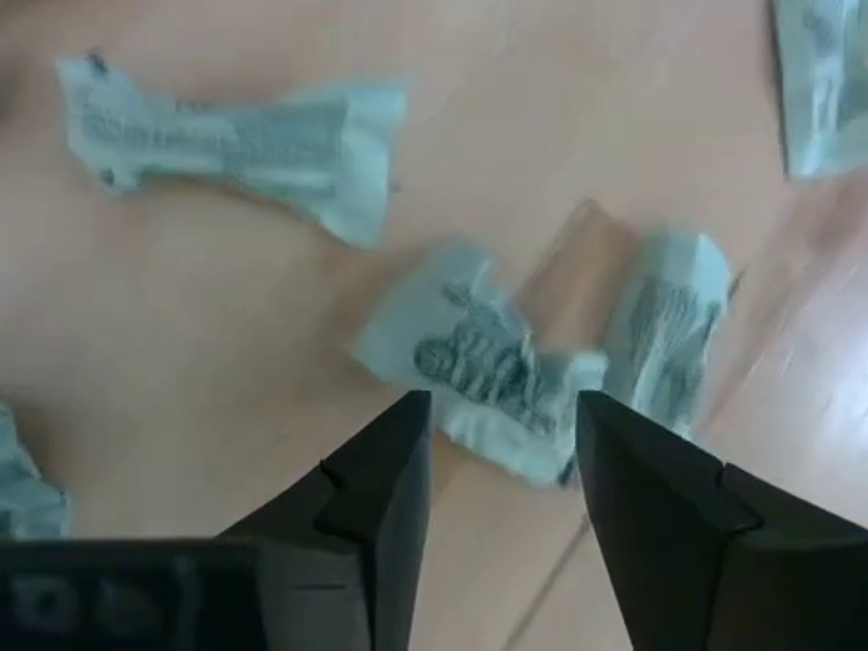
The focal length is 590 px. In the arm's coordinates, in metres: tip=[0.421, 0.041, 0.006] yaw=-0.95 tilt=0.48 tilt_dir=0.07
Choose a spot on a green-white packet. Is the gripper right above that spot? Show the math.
Green-white packet: at (671, 306)
Spot straight below the gripper: (504, 417)
Gap right in the image: about 0.042 m
Gap up in the image: about 0.024 m
Image right, in the arm's axes = (cos(yaw), sin(yaw)) = (cos(-0.95), sin(-0.95)) = (0.582, -0.813)
Image up, in the arm's axes = (-sin(yaw), cos(yaw)) = (0.813, 0.582)
Move = gap right * image right + gap up * image up = 0.042 * (0.582, -0.813) + 0.024 * (0.813, 0.582) = (0.044, -0.020) m
Target = tip + move = (0.421, 0.041) + (0.044, -0.020) = (0.465, 0.021) m
Distance to move = sqrt(0.044^2 + (-0.020)^2) = 0.048 m
Lined up (within 0.02 m)? 0.048 >= 0.02, so no
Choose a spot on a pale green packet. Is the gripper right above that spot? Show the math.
Pale green packet: at (447, 337)
Spot straight below the gripper: (504, 417)
Gap right in the image: about -0.012 m
Gap up in the image: about 0.016 m
Image right, in the arm's axes = (cos(yaw), sin(yaw)) = (cos(-0.95), sin(-0.95)) = (0.582, -0.813)
Image up, in the arm's axes = (-sin(yaw), cos(yaw)) = (0.813, 0.582)
Move = gap right * image right + gap up * image up = -0.012 * (0.582, -0.813) + 0.016 * (0.813, 0.582) = (0.006, 0.019) m
Target = tip + move = (0.421, 0.041) + (0.006, 0.019) = (0.427, 0.060) m
Distance to move = sqrt(0.006^2 + 0.019^2) = 0.01992 m
Lined up (within 0.02 m)? 0.01992 < 0.02, so yes
